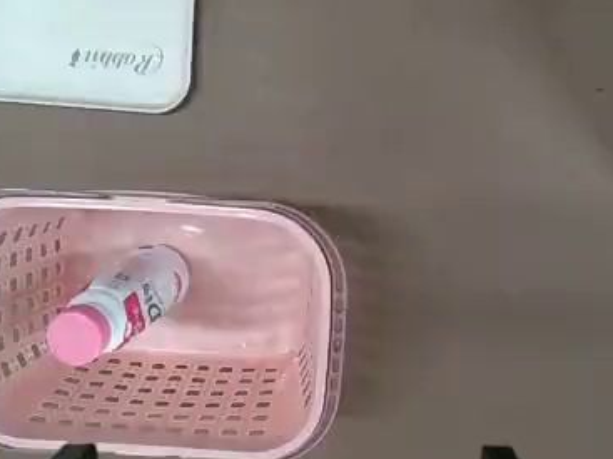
[request] Estimate the distance between the camera and the spot at x=396, y=164.
a) 24 inches
b) 16 inches
c) 11 inches
d) 37 inches
[reply] a) 24 inches
[request] Is the spot at x=172, y=256 more than 10 inches from where the picture was taken?
a) Yes
b) No
[reply] a) Yes
[request] What distance is there between the spot at x=548, y=334 and the spot at x=55, y=396?
a) 107 inches
b) 33 inches
c) 18 inches
d) 60 inches
[reply] c) 18 inches
[request] Could you estimate how far the spot at x=55, y=396 is from the camera?
a) 14 inches
b) 34 inches
c) 52 inches
d) 22 inches
[reply] d) 22 inches
[request] Which is at less depth: the spot at x=548, y=334 or the spot at x=152, y=428?
a) the spot at x=548, y=334
b) the spot at x=152, y=428
[reply] b) the spot at x=152, y=428
[request] Distance, the spot at x=396, y=164 to the spot at x=172, y=256?
a) 5 inches
b) 9 inches
c) 3 inches
d) 2 inches
[reply] b) 9 inches
[request] Is it more than 14 inches from the camera to the spot at x=496, y=42?
a) Yes
b) No
[reply] a) Yes
[request] What's the range from the camera to the spot at x=411, y=42?
a) 34 inches
b) 69 inches
c) 24 inches
d) 48 inches
[reply] c) 24 inches
